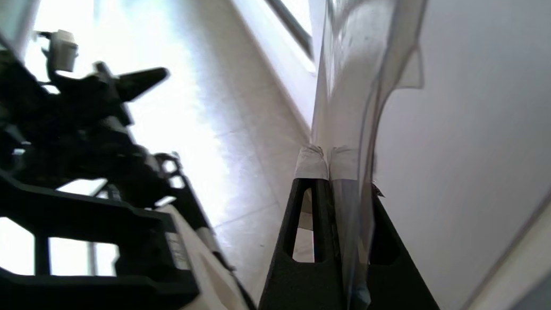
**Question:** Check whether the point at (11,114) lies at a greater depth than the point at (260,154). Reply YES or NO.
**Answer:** NO

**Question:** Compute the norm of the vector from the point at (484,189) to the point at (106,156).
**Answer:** roughly 63.0 centimetres

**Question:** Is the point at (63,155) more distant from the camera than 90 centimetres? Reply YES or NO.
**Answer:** NO

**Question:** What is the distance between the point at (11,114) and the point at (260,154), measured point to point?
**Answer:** roughly 148.7 centimetres

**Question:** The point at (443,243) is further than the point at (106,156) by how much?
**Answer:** roughly 30.4 centimetres

